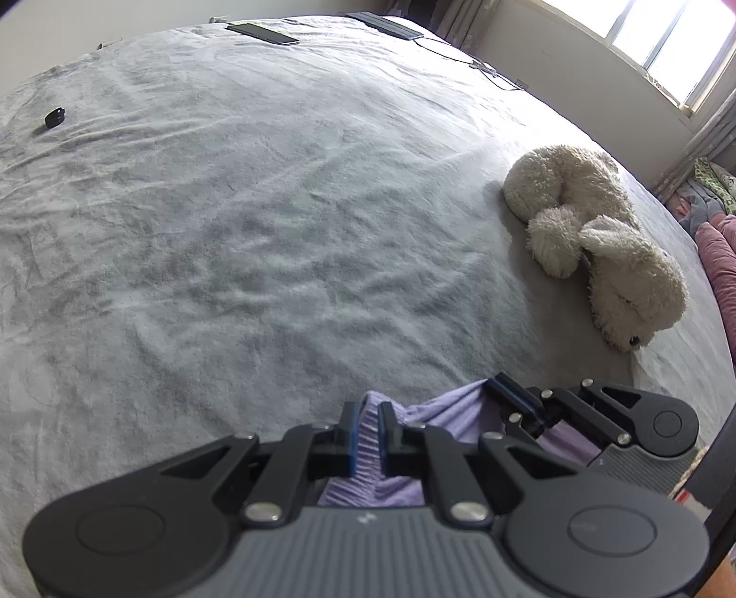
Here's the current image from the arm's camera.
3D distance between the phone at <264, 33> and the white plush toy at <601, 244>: 762 mm.
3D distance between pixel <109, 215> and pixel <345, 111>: 316 mm.
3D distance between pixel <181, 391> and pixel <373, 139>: 335 mm.
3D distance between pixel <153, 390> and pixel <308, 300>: 111 mm.
